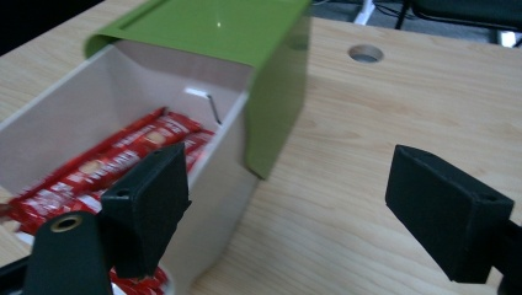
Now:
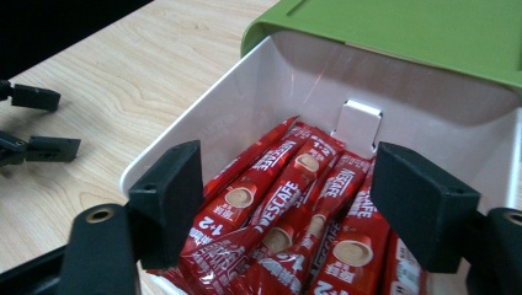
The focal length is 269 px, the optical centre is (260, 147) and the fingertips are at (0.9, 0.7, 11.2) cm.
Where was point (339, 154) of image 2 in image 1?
[193, 132]
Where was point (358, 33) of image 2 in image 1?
[168, 39]
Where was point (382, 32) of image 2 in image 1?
[188, 36]
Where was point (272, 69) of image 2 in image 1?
[124, 70]
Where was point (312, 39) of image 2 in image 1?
[141, 45]
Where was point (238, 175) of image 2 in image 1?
[97, 152]
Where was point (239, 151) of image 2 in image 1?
[105, 136]
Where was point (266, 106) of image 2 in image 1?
[131, 100]
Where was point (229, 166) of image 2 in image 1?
[92, 147]
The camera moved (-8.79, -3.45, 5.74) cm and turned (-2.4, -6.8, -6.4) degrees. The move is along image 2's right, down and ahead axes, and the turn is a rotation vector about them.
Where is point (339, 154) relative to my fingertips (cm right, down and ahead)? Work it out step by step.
In image 1: (193, 132)
Lens distortion: small
Without the rotation = (193, 132) rotated by (2.4, 6.8, 6.4) degrees = (228, 116)
Disparity in x = 228 - 339 = -111 px
Pixels from centre = 228 - 260 = -32 px
Depth = (focal length * move right - pixels from centre * move ahead) / disparity = (269 * (-8.79) - (-32) * 5.74) / (-111) = (-2364.51 - (-183.68)) / (-111) = -2180.83 / (-111) = 19.6 cm
Right of the camera = (x - centre x) * depth / focal length = (339 - 260) * 19.6 / 269 = 5.8 cm
Down from the camera = (y - centre y) * depth / focal length = (154 - 147) * 19.6 / 269 = 0.5 cm
Offset = (right, down, depth) - fingertips = (5.8, 0.5, 19.6) - (0.9, 0.7, 11.2) = (4.9, -0.2, 8.4) cm
Between the fingers? no
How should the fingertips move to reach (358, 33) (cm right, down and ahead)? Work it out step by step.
In image 1: (168, 39)
Lens distortion: small
Without the rotation = (168, 39) rotated by (2.4, 6.8, 6.4) degrees = (214, 21)
Disparity in x = 214 - 358 = -144 px
Pixels from centre = 214 - 260 = -46 px
Depth = (focal length * move right - pixels from centre * move ahead) / disparity = (269 * (-8.79) - (-46) * 5.74) / (-144) = (-2364.51 - (-264.04)) / (-144) = -2100.47 / (-144) = 14.6 cm
Right of the camera = (x - centre x) * depth / focal length = (358 - 260) * 14.6 / 269 = 5.3 cm
Down from the camera = (y - centre y) * depth / focal length = (33 - 147) * 14.6 / 269 = -6.2 cm
Offset = (right, down, depth) - fingertips = (5.3, -6.2, 14.6) - (0.9, 0.7, 11.2) = (4.4, -6.9, 3.4) cm
Between the fingers? no
